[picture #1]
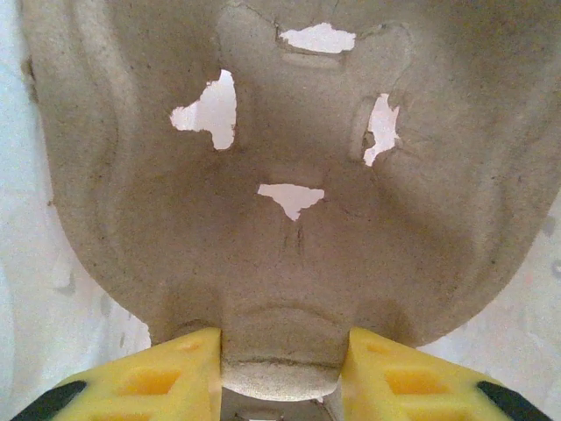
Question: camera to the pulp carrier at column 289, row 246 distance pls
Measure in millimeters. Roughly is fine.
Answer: about 94 mm

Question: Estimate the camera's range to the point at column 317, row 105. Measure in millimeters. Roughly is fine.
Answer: about 89 mm

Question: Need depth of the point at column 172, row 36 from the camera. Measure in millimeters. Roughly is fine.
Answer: about 77 mm

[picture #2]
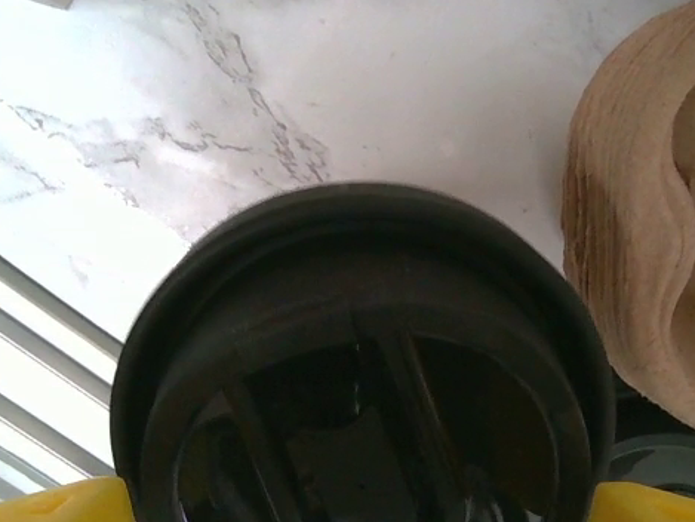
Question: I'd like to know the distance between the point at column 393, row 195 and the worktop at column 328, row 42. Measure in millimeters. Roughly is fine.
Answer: about 118 mm

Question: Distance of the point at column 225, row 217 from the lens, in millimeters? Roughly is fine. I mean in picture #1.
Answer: about 98 mm

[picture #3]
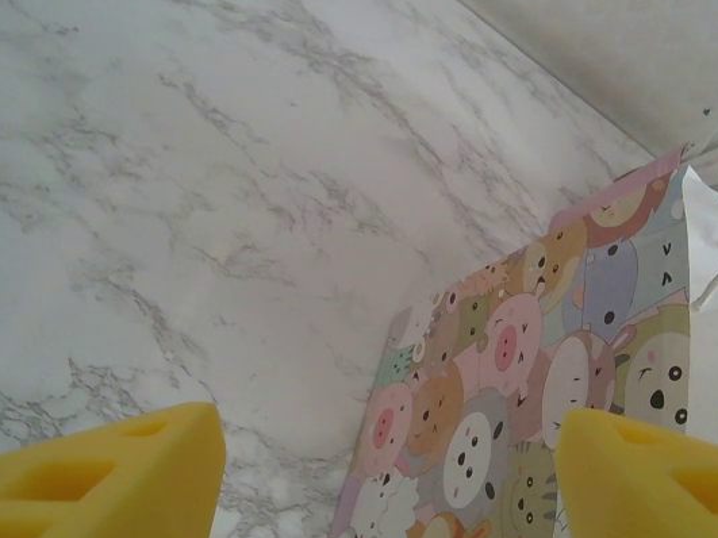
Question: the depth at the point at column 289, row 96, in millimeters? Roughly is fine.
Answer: about 475 mm

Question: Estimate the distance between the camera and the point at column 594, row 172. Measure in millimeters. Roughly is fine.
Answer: about 649 mm

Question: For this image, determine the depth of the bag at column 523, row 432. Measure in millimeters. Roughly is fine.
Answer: about 245 mm

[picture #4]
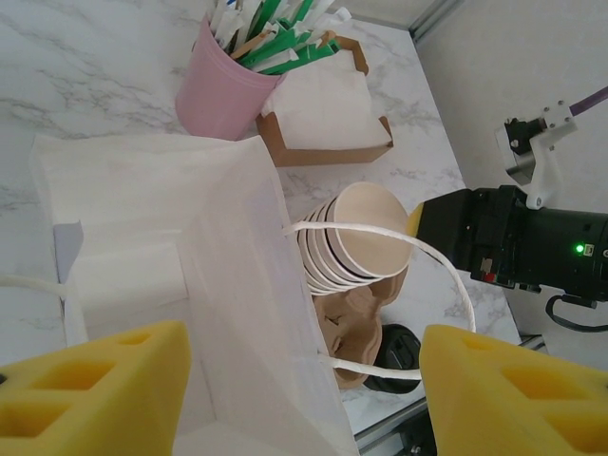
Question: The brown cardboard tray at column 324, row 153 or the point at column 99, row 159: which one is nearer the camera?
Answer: the point at column 99, row 159

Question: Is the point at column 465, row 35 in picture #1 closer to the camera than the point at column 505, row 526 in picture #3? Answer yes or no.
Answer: yes

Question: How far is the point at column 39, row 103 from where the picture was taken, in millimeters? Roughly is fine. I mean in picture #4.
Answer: about 418 mm

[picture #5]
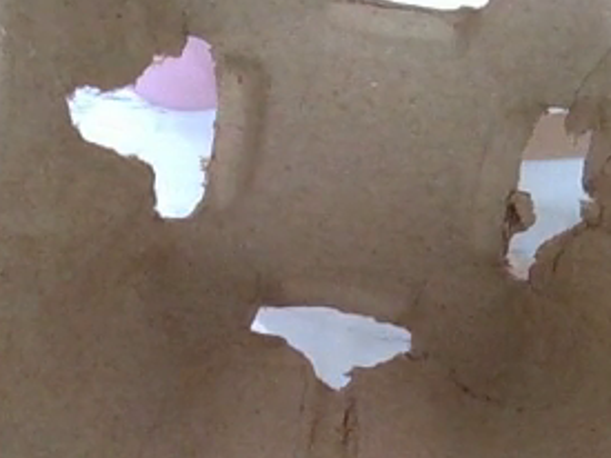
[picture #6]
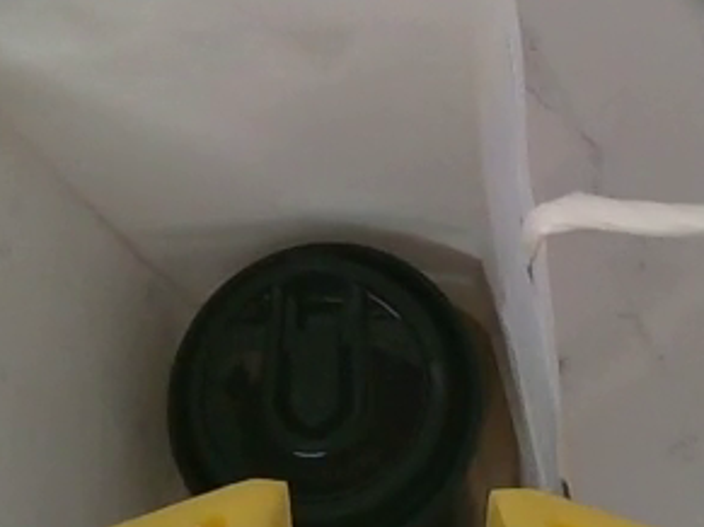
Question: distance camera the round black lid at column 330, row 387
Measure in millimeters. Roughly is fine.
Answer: about 260 mm

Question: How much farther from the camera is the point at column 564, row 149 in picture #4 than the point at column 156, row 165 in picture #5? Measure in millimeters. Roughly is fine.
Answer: 198 mm

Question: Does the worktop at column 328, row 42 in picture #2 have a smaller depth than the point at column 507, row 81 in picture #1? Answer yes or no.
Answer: no

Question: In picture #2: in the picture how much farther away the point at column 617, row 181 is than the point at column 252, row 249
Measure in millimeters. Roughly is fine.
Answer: about 37 mm

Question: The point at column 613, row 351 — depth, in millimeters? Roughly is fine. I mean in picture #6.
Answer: about 381 mm

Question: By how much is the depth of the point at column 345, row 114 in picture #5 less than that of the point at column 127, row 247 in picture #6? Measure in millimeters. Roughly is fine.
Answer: 186 mm

